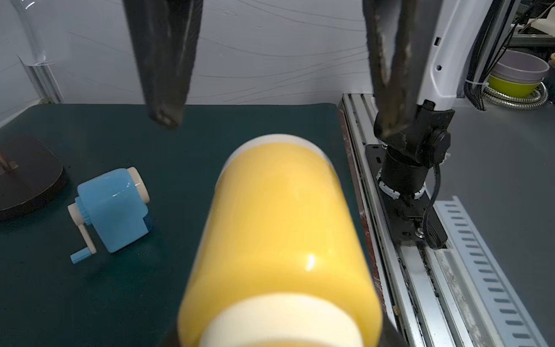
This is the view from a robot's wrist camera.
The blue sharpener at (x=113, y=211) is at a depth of 34 centimeters.
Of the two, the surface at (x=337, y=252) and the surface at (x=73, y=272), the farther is the surface at (x=73, y=272).
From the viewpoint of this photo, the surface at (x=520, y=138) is 52 centimeters away.
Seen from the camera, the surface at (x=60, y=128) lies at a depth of 59 centimeters.
